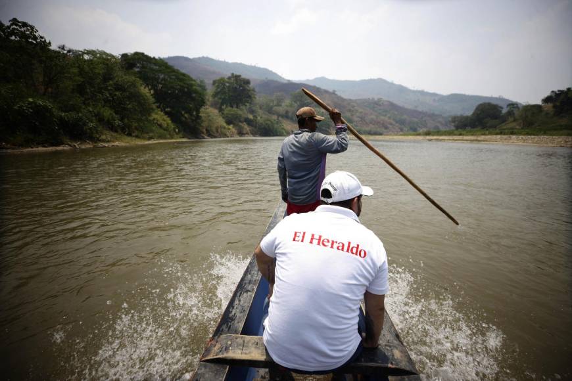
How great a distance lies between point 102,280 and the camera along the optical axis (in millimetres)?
3723

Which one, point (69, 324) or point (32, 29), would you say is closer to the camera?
point (69, 324)

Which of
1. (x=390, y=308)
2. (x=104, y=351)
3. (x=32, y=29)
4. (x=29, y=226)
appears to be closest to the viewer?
(x=104, y=351)

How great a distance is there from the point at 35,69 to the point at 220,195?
82.1 feet

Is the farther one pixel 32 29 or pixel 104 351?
pixel 32 29

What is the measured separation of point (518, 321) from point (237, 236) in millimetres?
4781

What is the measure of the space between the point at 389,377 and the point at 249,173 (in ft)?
38.2

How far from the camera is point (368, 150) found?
31.2 m

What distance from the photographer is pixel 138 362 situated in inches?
97.5

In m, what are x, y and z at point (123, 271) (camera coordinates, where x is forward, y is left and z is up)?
(3.96, 2.68, -1.34)

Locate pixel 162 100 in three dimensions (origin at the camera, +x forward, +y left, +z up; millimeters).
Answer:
(44750, 22998, 16742)

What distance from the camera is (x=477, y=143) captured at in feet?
167

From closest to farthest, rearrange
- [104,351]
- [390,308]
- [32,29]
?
[104,351]
[390,308]
[32,29]

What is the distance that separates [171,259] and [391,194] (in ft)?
26.2

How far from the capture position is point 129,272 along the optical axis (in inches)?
156

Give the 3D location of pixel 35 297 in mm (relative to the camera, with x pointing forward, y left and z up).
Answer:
(3305, 3447, -1472)

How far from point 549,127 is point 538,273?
268 feet

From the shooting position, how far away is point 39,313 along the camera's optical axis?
302 cm

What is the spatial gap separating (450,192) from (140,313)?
10.9m

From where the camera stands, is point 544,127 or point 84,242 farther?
point 544,127

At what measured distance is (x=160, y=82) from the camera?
4419 cm

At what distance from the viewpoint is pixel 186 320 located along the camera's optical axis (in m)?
3.05

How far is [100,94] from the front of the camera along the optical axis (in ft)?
88.9
